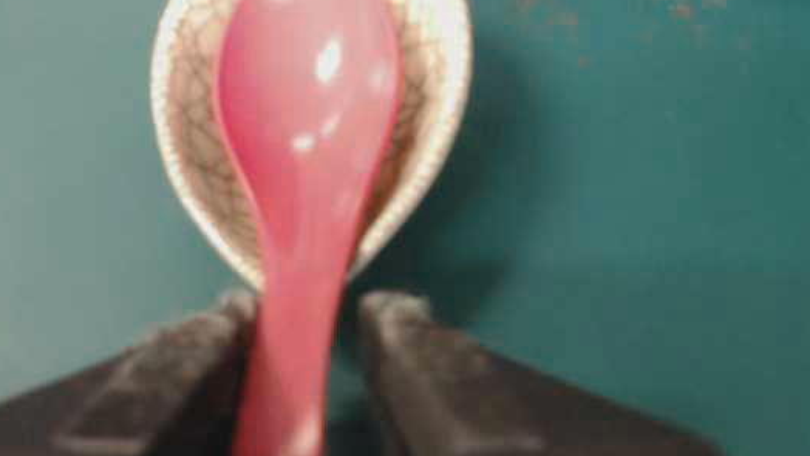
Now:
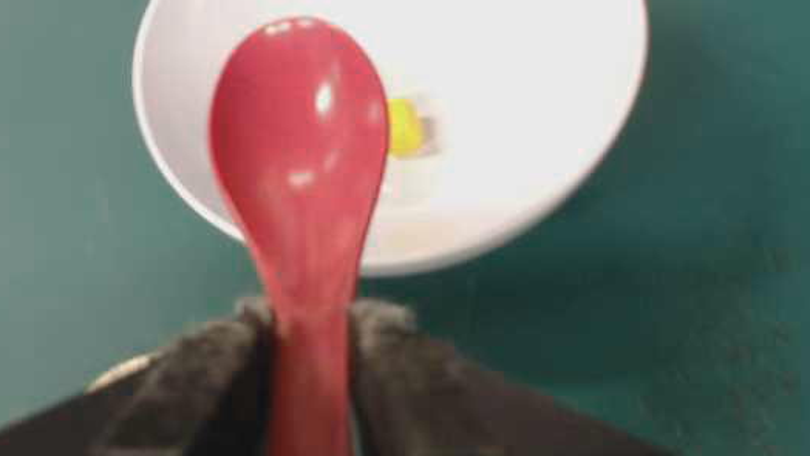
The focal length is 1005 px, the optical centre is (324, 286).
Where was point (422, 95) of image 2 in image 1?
out of view
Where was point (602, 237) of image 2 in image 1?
out of view
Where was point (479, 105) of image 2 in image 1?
out of view
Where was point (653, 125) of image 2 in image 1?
out of view
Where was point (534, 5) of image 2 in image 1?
out of view
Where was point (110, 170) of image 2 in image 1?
out of view
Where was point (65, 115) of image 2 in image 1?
out of view
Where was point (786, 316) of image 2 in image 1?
out of view
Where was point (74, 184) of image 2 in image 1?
out of view
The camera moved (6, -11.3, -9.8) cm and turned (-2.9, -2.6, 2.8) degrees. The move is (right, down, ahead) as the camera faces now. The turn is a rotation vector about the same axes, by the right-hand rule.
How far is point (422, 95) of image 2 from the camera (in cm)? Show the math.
Match in image 1: out of view, so can't triangulate
Estimated depth ~ 35.7 cm
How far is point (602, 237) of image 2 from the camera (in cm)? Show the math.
Match in image 1: out of view, so can't triangulate
Estimated depth ~ 33.3 cm
